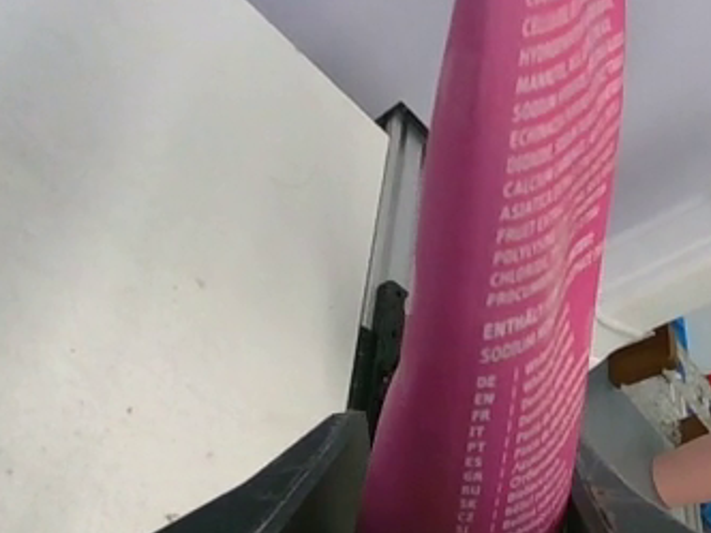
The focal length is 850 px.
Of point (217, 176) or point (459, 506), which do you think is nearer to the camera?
point (459, 506)

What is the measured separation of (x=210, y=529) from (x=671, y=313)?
43.5cm

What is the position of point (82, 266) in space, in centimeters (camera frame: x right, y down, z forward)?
(-14.4, 0.1, 47.8)

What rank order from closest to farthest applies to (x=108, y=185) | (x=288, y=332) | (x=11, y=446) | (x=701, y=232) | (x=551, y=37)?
(x=551, y=37)
(x=11, y=446)
(x=701, y=232)
(x=108, y=185)
(x=288, y=332)

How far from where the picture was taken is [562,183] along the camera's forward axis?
82 millimetres

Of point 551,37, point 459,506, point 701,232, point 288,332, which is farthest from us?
point 288,332

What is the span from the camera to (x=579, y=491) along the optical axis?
10.3 cm

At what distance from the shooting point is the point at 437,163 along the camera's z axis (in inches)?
3.25

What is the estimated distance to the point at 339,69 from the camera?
30.78 inches

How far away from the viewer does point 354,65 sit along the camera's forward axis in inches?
30.55

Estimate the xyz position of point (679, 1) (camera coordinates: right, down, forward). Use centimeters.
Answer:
(26.0, -21.4, 66.4)

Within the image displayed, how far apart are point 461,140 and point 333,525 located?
0.063 metres

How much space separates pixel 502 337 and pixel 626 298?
413 millimetres

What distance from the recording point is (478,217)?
3.21 inches

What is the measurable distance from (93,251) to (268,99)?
0.746 feet

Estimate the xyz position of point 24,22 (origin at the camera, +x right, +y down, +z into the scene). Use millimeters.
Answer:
(-185, -137, 523)

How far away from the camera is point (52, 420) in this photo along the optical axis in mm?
426

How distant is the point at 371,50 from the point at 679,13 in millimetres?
264

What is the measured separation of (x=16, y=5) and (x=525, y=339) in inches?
19.91

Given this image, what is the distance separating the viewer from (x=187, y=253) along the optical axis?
537 millimetres

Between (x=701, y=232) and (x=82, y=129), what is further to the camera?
(x=82, y=129)

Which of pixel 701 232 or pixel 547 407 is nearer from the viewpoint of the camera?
pixel 547 407

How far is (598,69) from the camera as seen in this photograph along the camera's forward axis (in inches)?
3.17
